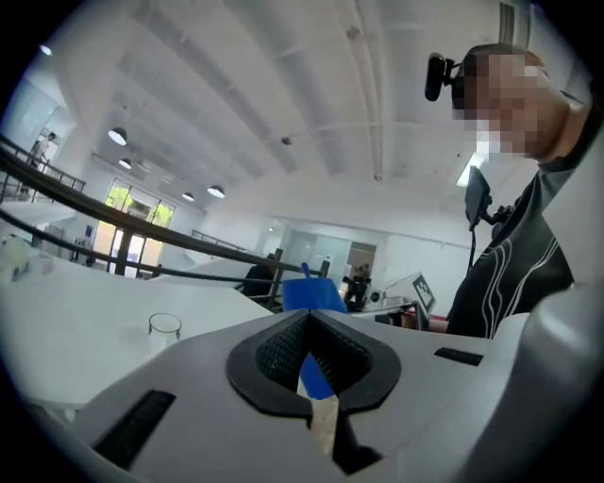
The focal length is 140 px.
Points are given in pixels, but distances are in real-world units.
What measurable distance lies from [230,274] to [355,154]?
12.768 feet

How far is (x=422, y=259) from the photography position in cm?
240.6

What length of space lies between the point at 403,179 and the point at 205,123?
5492mm

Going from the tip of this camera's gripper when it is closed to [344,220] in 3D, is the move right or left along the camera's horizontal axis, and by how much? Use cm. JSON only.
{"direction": "right", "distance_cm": 93.1}

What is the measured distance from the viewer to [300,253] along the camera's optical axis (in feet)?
19.388

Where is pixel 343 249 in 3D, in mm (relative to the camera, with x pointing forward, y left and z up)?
(5251, -1400, -333)

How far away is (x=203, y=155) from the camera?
13.340 ft

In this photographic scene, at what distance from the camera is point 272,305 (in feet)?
5.518

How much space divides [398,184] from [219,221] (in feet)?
22.325

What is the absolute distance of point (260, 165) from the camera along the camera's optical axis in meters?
4.514

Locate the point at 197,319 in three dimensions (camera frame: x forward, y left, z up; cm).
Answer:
(44.8, 43.2, -31.6)

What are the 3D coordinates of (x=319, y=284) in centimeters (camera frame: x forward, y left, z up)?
(16.5, -1.6, -5.2)

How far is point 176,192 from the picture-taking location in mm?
5221

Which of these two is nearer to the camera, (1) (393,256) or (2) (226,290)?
(2) (226,290)

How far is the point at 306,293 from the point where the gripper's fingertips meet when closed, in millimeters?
49

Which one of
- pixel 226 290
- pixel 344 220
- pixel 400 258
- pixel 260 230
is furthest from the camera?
pixel 260 230

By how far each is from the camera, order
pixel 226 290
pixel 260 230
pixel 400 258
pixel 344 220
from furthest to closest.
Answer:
pixel 260 230 > pixel 344 220 > pixel 400 258 > pixel 226 290

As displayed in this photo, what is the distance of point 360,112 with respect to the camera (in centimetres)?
196.5

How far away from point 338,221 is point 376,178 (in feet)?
4.802

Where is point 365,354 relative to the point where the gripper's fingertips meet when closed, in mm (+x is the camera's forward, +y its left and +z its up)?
(-54, -21, -3)

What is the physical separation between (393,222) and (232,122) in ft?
15.174

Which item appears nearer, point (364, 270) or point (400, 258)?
point (400, 258)

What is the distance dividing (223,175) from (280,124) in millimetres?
3792

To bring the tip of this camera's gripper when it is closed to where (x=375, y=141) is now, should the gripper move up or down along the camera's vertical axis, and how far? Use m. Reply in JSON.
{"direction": "up", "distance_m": 1.920}

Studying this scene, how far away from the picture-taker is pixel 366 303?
397.1 centimetres

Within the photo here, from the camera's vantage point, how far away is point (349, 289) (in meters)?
3.961

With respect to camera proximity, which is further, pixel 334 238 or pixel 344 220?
pixel 334 238
